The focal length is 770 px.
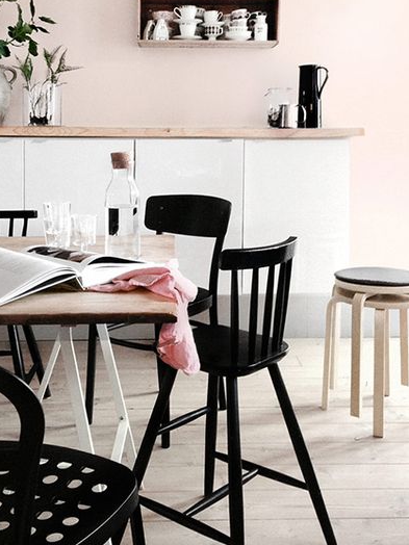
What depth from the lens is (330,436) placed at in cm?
293

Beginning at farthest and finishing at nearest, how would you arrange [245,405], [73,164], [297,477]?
[73,164] → [245,405] → [297,477]

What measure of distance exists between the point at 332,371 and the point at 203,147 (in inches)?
57.3

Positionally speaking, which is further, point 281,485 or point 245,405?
point 245,405

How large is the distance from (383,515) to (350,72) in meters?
2.93

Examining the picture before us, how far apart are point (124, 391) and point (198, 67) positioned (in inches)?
80.6

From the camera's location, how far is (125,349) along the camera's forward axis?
4.14 meters

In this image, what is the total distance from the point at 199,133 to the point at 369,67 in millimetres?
1205

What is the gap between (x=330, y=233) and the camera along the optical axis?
4.19 meters

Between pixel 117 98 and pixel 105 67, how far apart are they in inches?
7.5

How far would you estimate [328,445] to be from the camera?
284cm

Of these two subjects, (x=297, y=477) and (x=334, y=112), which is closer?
(x=297, y=477)

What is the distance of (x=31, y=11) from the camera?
4218 millimetres

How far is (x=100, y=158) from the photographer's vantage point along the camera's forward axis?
406 centimetres

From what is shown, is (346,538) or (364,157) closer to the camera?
(346,538)

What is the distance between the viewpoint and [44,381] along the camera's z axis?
2634 millimetres

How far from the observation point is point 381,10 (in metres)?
4.47

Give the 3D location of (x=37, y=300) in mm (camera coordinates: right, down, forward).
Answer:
(-338, 56, 1571)

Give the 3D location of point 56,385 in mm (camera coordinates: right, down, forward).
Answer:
(-669, 511, 3517)

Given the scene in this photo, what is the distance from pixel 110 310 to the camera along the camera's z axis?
4.84ft

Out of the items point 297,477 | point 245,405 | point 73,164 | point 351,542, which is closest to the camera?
point 351,542

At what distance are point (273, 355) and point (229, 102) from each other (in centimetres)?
277

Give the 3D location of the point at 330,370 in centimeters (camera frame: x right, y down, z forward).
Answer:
(53, 41, 328)
